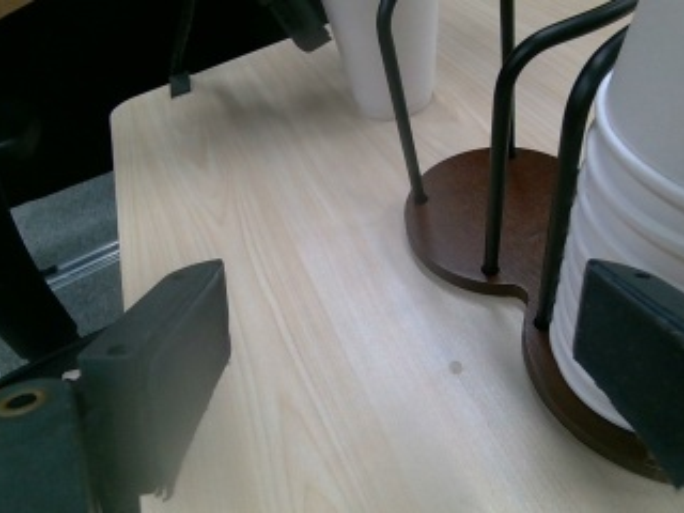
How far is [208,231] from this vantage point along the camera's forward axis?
12.25 inches

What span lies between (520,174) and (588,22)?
0.132m

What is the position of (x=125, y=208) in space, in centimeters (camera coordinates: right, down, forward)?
(-16.1, -3.6, 35.1)

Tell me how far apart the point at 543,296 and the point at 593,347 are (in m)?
0.102

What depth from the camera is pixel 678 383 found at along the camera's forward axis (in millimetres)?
69

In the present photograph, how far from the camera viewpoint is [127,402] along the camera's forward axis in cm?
6.5

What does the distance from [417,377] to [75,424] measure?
0.171m

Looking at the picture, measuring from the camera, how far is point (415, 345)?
8.74 inches

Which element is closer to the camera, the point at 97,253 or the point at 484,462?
the point at 484,462

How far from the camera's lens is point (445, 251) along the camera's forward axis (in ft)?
0.791

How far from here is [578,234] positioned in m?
0.143

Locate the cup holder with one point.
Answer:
(475, 227)

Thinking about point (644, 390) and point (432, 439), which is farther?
point (432, 439)

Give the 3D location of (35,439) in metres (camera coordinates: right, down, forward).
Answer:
(-0.036, 0.022, 0.056)

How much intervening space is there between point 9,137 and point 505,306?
0.371m

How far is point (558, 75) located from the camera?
34.1 centimetres

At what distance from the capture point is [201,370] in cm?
8.6

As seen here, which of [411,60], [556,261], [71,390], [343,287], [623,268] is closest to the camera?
[71,390]
